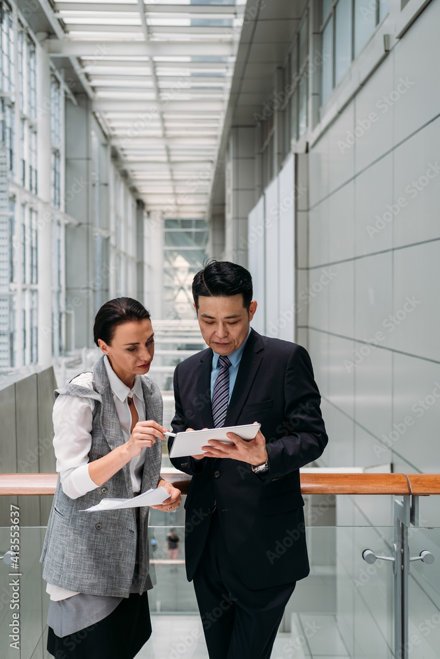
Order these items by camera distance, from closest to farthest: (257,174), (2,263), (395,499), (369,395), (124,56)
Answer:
(395,499), (369,395), (2,263), (124,56), (257,174)

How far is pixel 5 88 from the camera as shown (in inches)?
387

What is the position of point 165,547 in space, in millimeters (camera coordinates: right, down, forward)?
(-251, 1003, 2701)

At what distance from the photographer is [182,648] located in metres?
2.75

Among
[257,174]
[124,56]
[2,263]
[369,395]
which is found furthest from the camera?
[257,174]

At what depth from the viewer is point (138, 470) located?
2.31 meters

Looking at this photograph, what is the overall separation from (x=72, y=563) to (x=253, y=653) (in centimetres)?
77

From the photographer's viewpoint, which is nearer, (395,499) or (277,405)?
(277,405)

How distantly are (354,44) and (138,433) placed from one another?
652cm

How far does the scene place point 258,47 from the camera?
1166cm

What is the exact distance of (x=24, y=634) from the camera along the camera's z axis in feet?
8.93

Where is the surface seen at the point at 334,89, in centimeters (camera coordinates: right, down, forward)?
(154, -323, 792)

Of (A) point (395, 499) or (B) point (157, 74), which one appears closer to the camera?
(A) point (395, 499)

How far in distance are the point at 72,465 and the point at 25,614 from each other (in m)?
1.14

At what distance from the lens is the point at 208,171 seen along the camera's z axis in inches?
958

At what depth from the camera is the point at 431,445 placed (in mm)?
4520

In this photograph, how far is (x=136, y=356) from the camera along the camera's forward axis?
7.09 ft

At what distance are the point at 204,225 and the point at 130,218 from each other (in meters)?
10.1

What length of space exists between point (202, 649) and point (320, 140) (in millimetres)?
7621

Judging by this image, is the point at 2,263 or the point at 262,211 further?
the point at 262,211

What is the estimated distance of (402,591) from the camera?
2.63 metres

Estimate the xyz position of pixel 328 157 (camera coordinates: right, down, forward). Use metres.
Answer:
(1.51, -2.39, 8.16)

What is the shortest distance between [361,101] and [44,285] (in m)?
7.56
